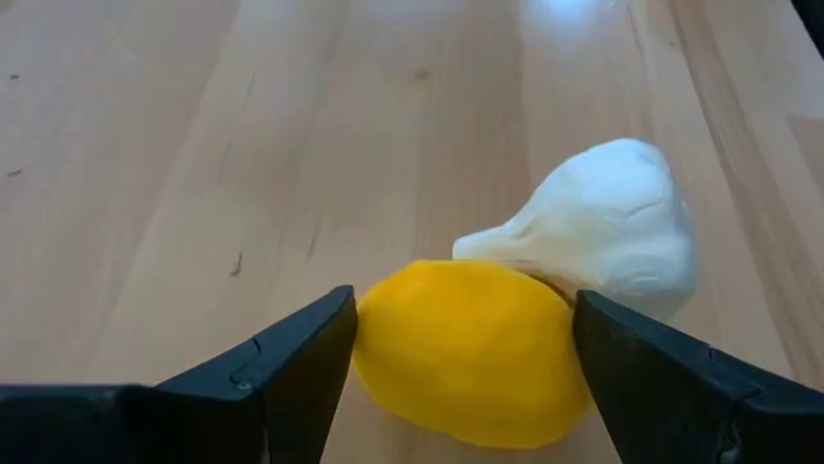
Does a push to the right in the image carry the lemon at <466, 348> away from or toward the garlic bulb at <595, 245>?
toward
Looking through the camera, which side of the garlic bulb at <595, 245> does the lemon at <466, 348> not sit on, left or right?
right
